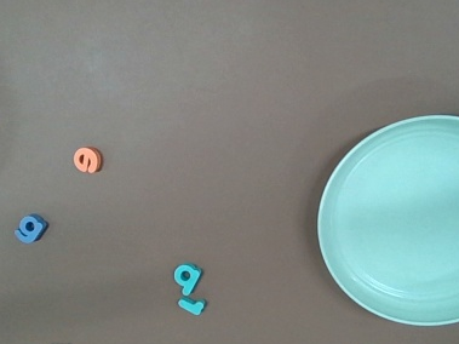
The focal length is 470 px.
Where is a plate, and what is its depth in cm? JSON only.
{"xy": [434, 211], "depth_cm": 43.6}
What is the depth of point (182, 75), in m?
0.443
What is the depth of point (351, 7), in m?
0.407
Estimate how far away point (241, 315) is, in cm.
49.6
